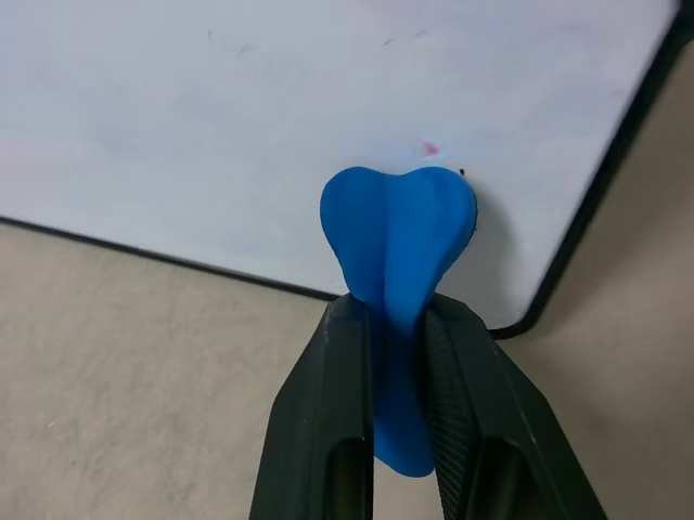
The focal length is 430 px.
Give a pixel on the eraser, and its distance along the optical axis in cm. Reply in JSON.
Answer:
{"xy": [399, 250], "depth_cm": 9.2}

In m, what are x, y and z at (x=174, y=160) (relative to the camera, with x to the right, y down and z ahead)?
(-0.048, -0.029, 0.123)

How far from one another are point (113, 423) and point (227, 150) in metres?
0.10

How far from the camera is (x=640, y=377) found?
0.403 ft

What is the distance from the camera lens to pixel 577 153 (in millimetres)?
88

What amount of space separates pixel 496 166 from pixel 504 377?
0.05 m

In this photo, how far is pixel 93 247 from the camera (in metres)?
0.16

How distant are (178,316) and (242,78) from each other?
8.5 cm

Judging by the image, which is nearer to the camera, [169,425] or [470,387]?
[470,387]

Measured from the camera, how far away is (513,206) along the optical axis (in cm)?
10.1

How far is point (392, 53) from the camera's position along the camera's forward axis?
0.09m

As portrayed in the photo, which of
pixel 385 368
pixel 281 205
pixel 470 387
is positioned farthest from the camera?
pixel 281 205

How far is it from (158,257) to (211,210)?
0.127ft

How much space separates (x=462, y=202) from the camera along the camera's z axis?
0.292 ft

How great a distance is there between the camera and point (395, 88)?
3.65 inches

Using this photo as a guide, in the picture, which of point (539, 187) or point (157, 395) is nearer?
point (539, 187)

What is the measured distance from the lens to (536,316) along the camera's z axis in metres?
0.13

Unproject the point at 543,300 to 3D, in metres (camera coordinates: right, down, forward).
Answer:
(0.059, 0.012, 0.124)
